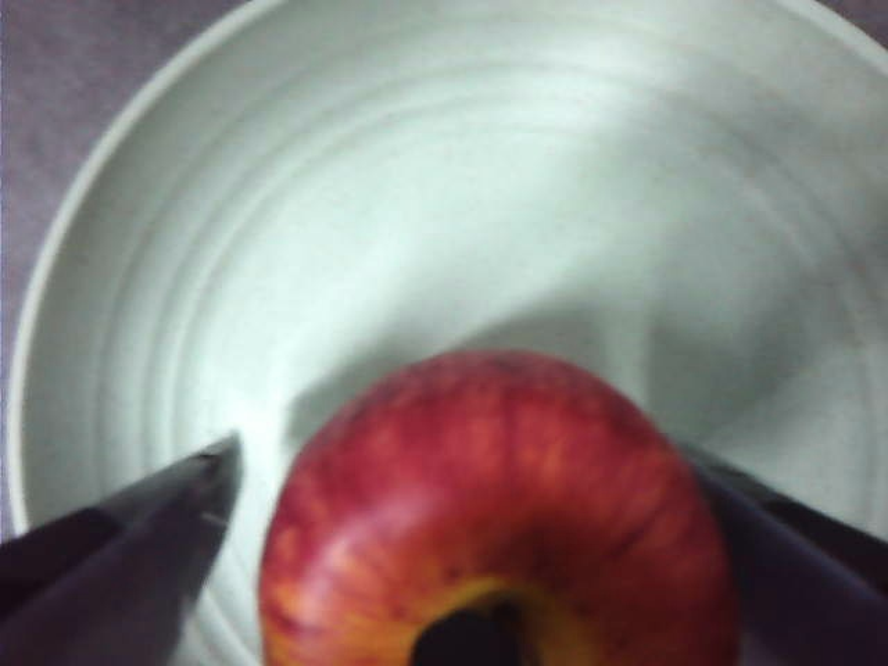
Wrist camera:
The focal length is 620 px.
> Before grasping the plate at (636,188), should you move the gripper right? (Y/N)
Y.
> What side-to-side motion aligns the claw with the apple at (491,484) (cm)? Positive means left.
-0.4
> Looking at the wrist camera feed, what's the up/down separation between the plate at (636,188) and the gripper's pointing line (cm)? Use signs: + is up.
5.4
